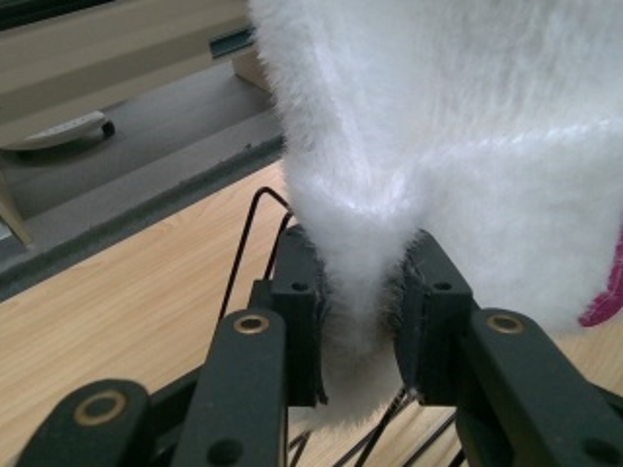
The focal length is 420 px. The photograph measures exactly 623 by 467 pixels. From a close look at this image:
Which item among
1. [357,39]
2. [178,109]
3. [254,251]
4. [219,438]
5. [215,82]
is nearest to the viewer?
[219,438]

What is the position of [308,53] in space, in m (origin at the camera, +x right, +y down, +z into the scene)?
(-0.001, -0.033, 0.077)

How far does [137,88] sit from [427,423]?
1.363 metres

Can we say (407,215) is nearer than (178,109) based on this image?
Yes

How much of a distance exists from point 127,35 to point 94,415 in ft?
4.715

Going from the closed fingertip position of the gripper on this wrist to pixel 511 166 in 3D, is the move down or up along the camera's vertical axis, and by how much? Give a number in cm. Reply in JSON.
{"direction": "up", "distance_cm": 2.3}

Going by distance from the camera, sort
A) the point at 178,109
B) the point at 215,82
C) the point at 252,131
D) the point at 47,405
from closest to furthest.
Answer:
the point at 47,405, the point at 252,131, the point at 178,109, the point at 215,82

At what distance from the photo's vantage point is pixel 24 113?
1.165m

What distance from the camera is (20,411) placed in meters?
0.335

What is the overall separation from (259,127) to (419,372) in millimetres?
1715

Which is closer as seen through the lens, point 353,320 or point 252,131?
point 353,320

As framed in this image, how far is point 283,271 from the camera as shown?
79mm

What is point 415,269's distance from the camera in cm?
8.2

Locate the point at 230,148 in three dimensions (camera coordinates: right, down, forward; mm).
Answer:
(-312, -327, 1628)

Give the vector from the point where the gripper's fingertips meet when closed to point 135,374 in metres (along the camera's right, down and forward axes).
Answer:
(-0.156, 0.111, 0.238)

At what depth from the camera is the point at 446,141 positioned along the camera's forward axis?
9.3 cm

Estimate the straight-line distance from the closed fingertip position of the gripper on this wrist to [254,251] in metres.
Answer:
0.335

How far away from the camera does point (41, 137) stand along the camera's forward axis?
157.1cm

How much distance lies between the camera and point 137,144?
1700 millimetres

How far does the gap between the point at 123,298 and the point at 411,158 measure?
388mm

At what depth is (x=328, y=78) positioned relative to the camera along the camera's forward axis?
7.9cm

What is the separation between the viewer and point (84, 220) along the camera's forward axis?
4.588ft

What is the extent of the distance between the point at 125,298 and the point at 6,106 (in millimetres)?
1045

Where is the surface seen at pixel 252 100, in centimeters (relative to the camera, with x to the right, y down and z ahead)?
(-26.5, -59.5, 188.3)

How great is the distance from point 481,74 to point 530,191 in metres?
0.034

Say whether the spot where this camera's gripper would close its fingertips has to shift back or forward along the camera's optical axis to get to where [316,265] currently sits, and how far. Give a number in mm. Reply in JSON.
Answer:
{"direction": "back", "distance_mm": 30}

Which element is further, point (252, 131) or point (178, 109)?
point (178, 109)
